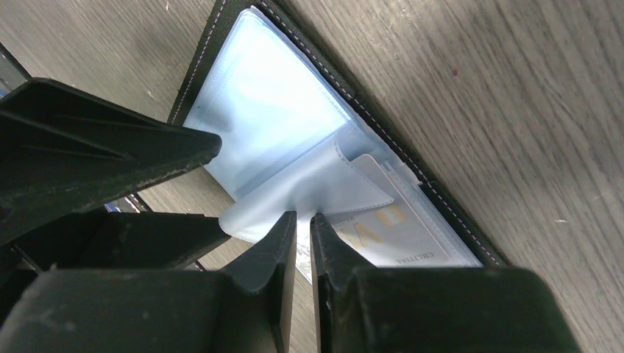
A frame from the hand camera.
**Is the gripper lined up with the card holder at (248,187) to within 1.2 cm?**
No.

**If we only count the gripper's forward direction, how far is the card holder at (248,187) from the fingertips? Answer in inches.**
0.8

